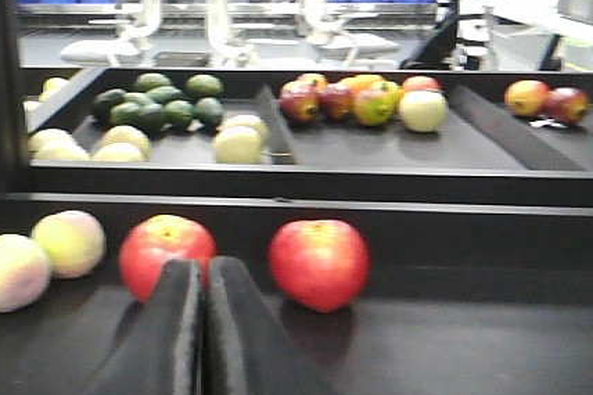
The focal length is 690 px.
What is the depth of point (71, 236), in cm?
74.8
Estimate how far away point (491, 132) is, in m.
1.280
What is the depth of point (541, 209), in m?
0.779
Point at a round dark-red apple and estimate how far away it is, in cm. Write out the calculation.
Pixel: (320, 259)
Edge pixels: (270, 266), (369, 266)
Size in pixels = 369 - 270 = 99 px
Actual size ≈ 9.8 cm
Depth = focal length * actual size / size in pixels = 690 * 9.8 / 99 = 68.3 cm
